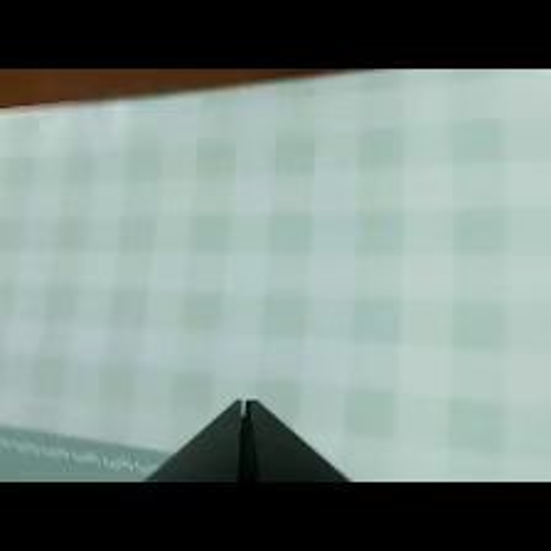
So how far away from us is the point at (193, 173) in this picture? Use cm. I'd estimate 54.9 centimeters.
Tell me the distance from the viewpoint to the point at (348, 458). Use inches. It's about 17.9 inches away.
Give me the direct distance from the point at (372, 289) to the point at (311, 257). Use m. ~0.061 meters
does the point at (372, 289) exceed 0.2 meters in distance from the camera yes
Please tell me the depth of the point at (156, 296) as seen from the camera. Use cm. It's about 53.7 centimeters away.
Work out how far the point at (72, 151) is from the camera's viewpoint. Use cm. About 59.9 centimeters from the camera.
